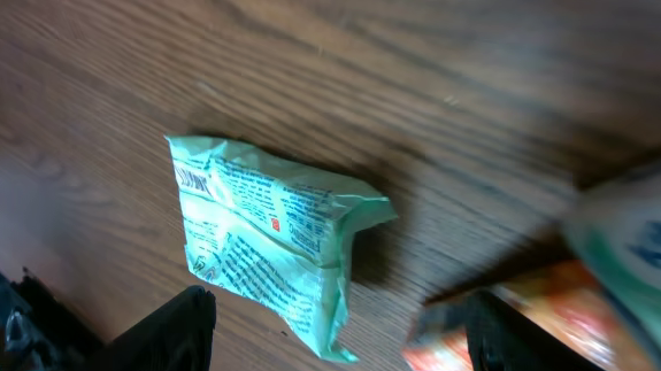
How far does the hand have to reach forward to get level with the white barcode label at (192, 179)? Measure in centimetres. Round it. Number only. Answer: 8
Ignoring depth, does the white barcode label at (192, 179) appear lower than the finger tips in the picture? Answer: no
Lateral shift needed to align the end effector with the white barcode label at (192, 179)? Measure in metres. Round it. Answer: 0.07 to the left
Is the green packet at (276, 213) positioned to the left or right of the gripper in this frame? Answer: left
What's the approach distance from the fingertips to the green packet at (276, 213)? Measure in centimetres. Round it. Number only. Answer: 5
